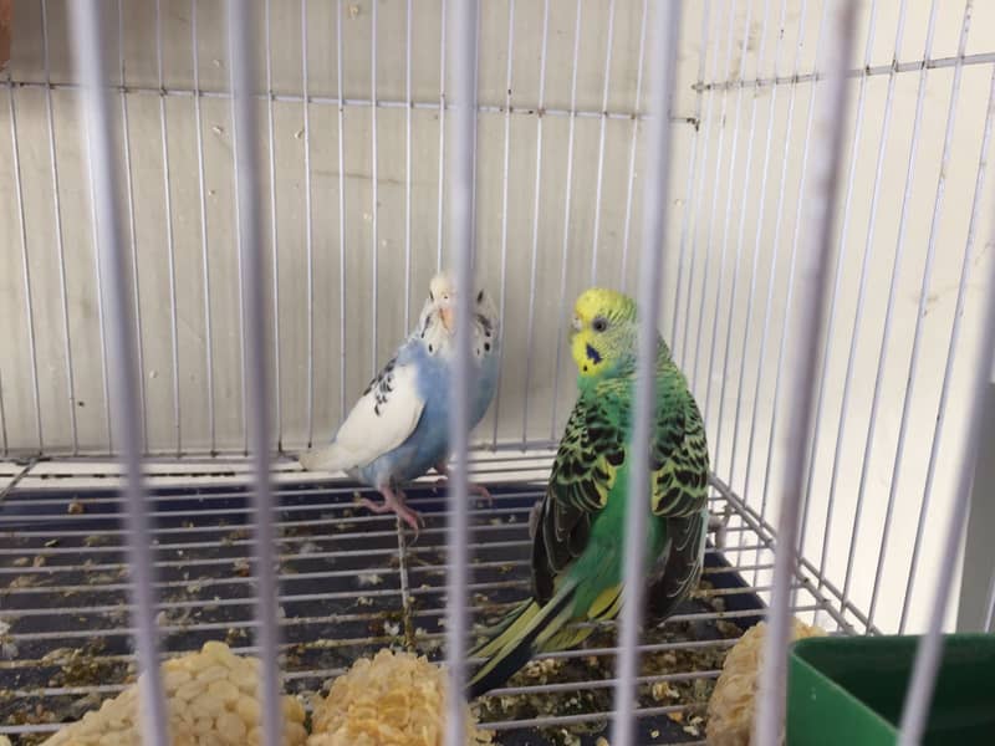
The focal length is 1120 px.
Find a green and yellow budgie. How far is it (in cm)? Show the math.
Location: (603, 497)
Endpoints: (499, 684), (633, 303)
Size in the image = sqrt((633 - 499)^2 + (684 - 303)^2) = 404 px
Physical size ≈ 14.1 cm
Distance from the camera = focal length * physical size / size in the image = 1120 * 14.1 / 404 = 39.1 cm
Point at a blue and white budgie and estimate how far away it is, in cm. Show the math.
Location: (414, 403)
Endpoints: (362, 500), (484, 291)
Size in the image = sqrt((484 - 362)^2 + (500 - 291)^2) = 242 px
Physical size ≈ 10.6 cm
Distance from the camera = focal length * physical size / size in the image = 1120 * 10.6 / 242 = 49.1 cm
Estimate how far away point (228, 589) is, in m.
0.44
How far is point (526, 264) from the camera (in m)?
0.56
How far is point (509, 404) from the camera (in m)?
0.58
